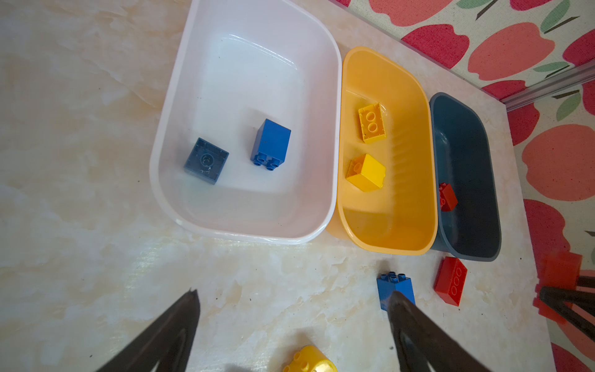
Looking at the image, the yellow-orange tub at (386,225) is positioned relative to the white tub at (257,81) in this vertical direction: down.
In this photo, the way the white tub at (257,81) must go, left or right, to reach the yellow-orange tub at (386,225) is right.
